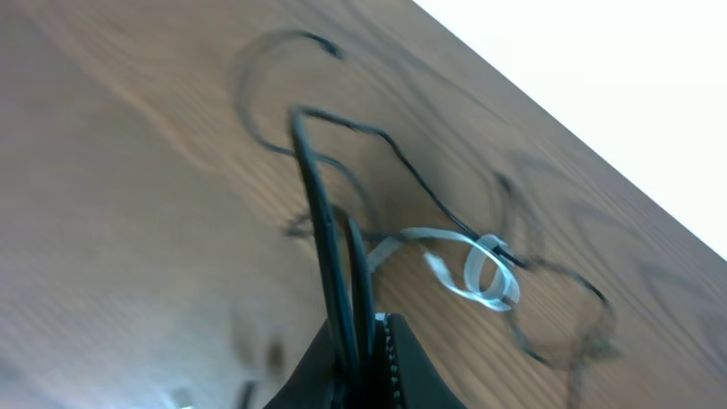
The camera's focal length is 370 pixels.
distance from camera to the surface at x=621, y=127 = 43.2 cm
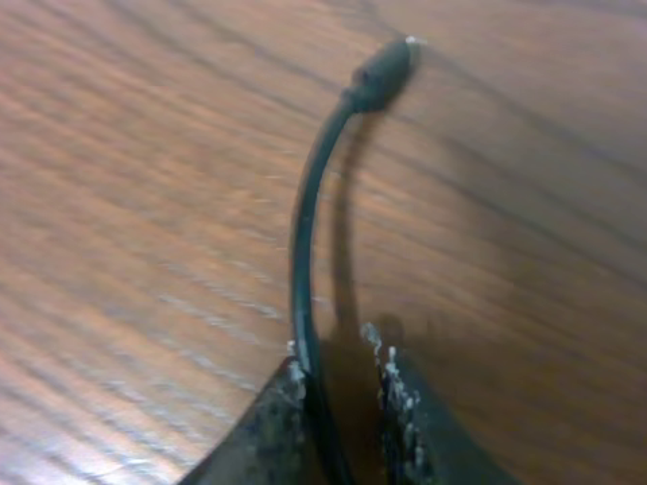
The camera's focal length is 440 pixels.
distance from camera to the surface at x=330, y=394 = 10.0 cm
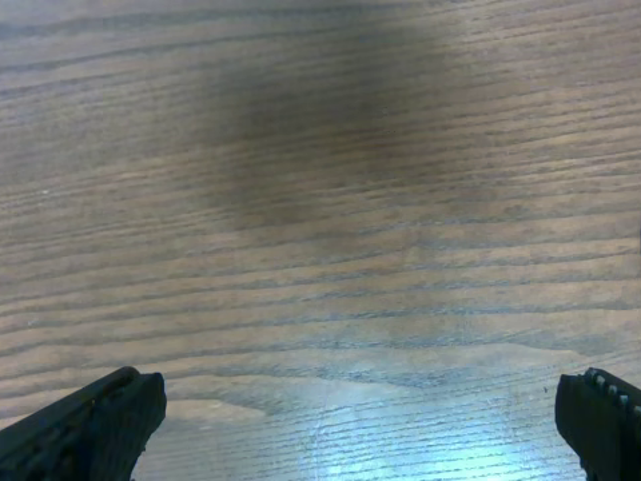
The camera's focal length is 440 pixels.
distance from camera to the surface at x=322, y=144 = 22.8 cm
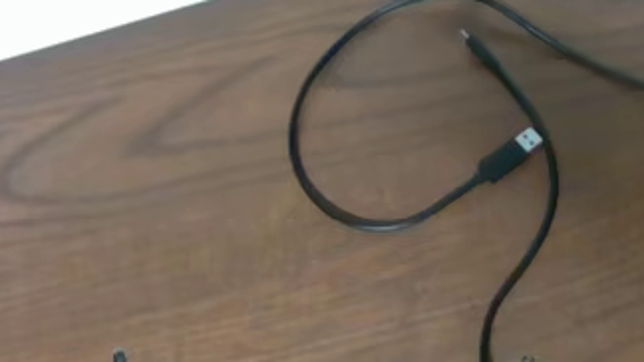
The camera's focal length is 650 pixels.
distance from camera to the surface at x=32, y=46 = 51.5 cm
